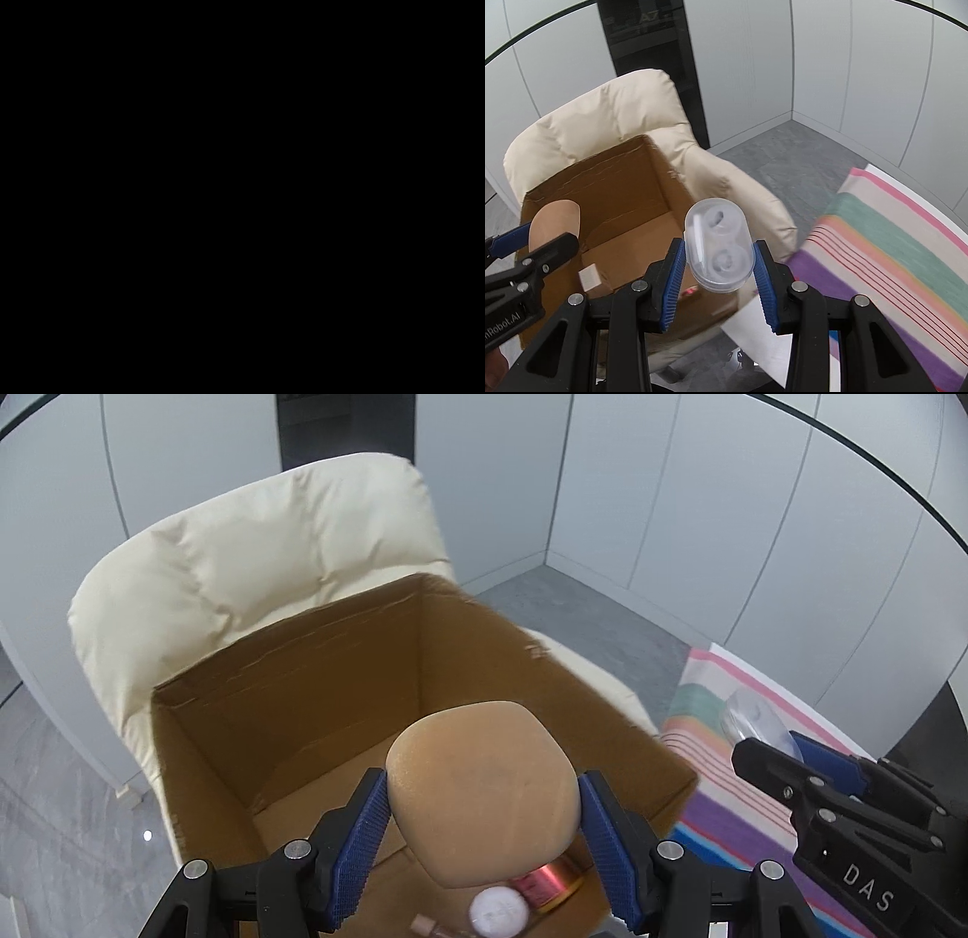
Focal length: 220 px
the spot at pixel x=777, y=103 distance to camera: 140cm
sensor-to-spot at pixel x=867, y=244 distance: 35cm
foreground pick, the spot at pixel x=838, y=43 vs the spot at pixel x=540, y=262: the spot at pixel x=540, y=262
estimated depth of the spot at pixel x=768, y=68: 117cm
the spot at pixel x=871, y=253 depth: 34cm
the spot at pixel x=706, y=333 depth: 34cm
